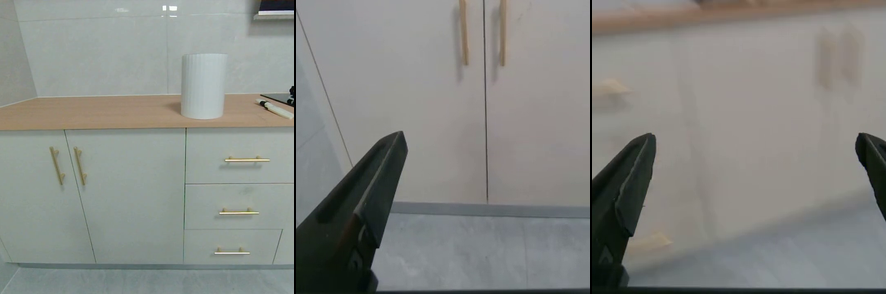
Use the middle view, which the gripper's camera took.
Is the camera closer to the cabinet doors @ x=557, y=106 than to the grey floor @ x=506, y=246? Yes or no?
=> yes
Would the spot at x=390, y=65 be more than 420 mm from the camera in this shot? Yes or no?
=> yes
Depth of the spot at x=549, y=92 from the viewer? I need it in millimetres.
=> 633
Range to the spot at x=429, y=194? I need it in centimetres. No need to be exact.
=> 90
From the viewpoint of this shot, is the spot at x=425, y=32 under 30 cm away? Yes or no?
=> no
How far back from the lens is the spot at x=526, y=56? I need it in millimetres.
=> 598
